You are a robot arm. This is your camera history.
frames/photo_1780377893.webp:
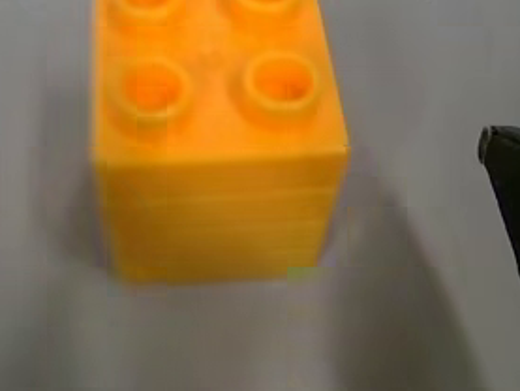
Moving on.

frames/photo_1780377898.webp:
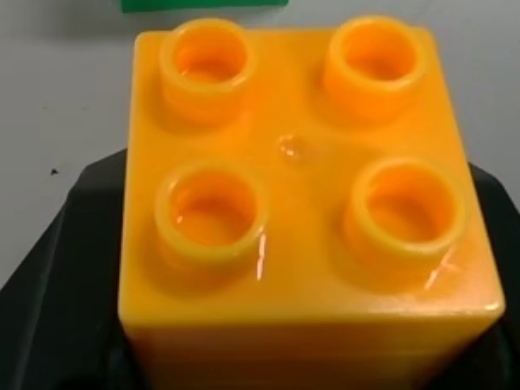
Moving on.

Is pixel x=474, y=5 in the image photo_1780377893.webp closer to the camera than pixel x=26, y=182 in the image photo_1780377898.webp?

nope

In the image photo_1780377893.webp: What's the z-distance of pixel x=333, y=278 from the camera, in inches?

5.1

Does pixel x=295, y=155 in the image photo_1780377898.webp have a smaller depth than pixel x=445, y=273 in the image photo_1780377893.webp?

yep

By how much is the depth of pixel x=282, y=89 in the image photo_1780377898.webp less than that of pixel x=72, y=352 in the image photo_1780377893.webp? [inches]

1.8

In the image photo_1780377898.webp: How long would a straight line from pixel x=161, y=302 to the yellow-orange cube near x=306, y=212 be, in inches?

0.6

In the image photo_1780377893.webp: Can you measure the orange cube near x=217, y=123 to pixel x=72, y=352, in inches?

1.8

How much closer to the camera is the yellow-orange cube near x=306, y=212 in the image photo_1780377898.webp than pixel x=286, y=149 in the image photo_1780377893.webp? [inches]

1.3

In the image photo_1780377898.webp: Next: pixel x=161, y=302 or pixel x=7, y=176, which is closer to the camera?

pixel x=161, y=302

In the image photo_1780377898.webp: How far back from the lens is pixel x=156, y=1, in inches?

4.6

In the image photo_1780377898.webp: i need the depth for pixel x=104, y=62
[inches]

4.5

